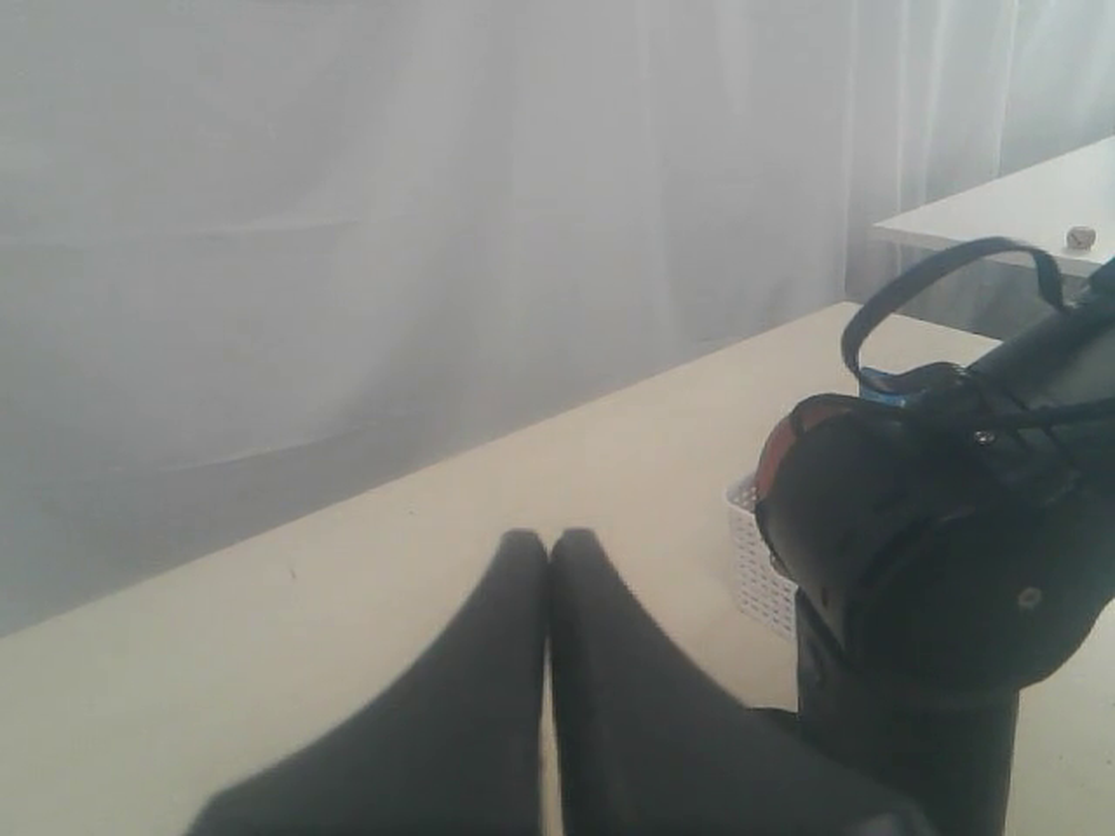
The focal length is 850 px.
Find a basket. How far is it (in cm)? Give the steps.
Location: (763, 593)
Endpoints: (727, 491), (781, 634)
Size in the image = sqrt((781 - 727)^2 + (634 - 491)^2) = 153 px
Physical size: about 10.1 cm
Distance from the camera = focal length * physical size / size in the image = 850 * 10.1 / 153 = 56.1 cm
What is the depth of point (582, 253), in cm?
115.3
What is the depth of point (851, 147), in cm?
140.1
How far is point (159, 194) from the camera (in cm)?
85.9
